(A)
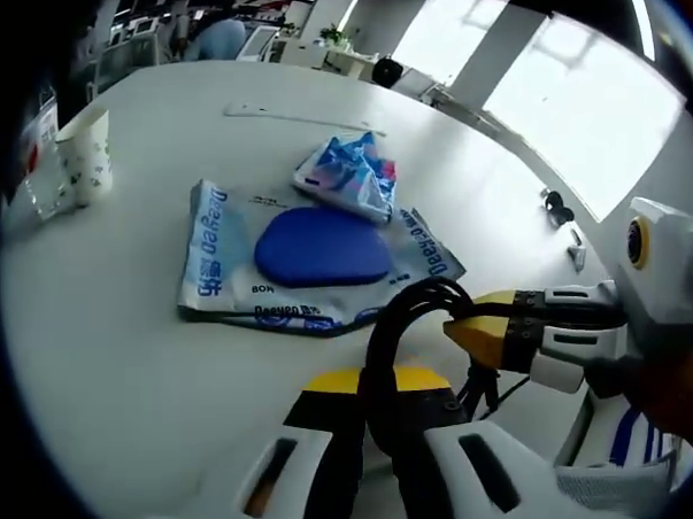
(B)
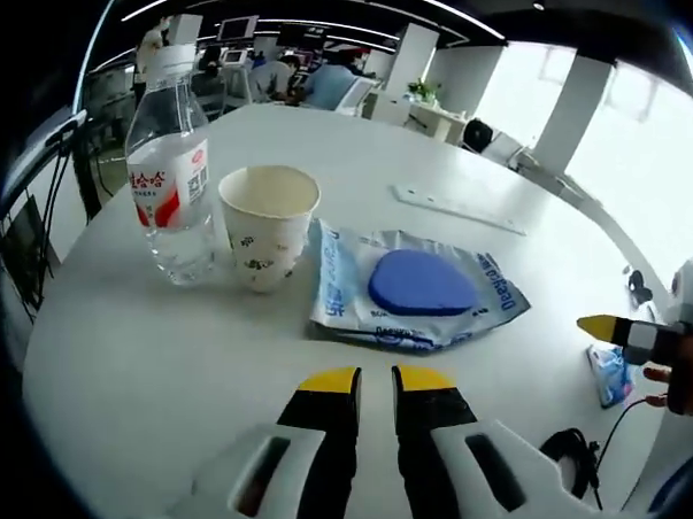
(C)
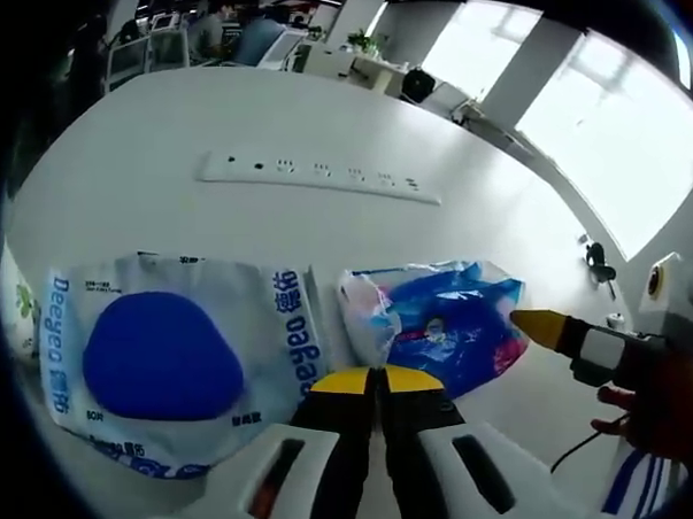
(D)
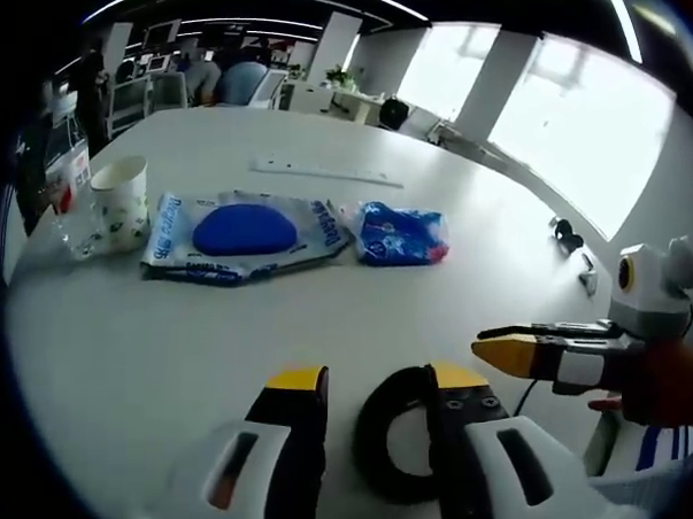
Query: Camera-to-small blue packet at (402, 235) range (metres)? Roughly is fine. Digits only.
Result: 0.30
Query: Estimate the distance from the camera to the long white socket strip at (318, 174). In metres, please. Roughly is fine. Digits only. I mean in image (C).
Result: 0.26
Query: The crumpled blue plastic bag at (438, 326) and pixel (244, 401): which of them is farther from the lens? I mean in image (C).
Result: crumpled blue plastic bag at (438, 326)
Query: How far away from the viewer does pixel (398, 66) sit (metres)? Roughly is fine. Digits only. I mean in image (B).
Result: 3.81
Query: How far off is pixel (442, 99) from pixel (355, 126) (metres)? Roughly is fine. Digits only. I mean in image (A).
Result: 2.67
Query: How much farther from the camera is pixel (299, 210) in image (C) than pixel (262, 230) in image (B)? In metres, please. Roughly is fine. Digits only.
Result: 0.08
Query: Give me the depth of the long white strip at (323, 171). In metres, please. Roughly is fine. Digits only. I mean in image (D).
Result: 0.42
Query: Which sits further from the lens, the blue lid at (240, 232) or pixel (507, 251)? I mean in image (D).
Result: pixel (507, 251)
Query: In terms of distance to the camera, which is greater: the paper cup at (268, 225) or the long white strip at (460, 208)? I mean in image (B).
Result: long white strip
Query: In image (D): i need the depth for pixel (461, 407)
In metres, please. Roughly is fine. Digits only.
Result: 0.06
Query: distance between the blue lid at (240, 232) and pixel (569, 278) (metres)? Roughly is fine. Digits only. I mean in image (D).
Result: 0.76
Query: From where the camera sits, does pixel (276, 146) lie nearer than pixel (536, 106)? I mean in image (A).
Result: Yes
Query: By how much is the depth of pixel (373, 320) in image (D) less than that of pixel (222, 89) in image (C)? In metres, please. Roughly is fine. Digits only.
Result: 0.14
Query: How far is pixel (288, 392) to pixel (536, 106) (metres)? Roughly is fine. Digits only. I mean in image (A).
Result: 2.84
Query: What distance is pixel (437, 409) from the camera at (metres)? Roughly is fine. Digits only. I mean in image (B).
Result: 0.07
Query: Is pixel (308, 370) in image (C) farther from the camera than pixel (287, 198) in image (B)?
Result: No
